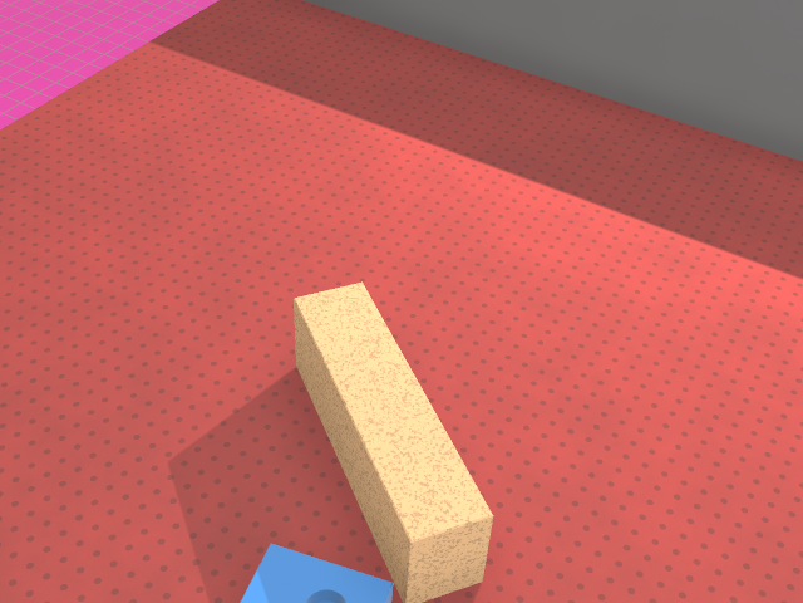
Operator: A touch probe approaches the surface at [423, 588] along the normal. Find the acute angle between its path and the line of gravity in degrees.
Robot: roughly 90°
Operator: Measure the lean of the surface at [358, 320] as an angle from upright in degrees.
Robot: roughly 90°
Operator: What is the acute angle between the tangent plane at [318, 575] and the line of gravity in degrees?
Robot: roughly 90°
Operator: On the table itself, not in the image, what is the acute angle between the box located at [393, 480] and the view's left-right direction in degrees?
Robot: roughly 68°
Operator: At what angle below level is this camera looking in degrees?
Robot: roughly 42°
